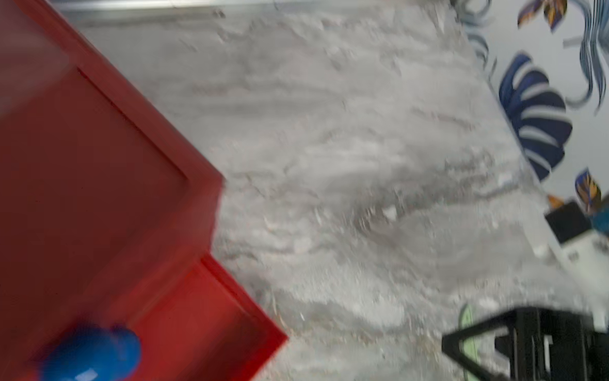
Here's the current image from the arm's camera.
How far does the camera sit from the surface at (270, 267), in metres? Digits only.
0.383
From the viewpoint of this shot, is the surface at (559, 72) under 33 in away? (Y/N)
Y.
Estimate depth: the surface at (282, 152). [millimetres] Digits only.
433
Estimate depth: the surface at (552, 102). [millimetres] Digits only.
567
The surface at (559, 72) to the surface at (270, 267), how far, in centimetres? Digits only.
55.4
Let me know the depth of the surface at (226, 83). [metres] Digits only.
0.443
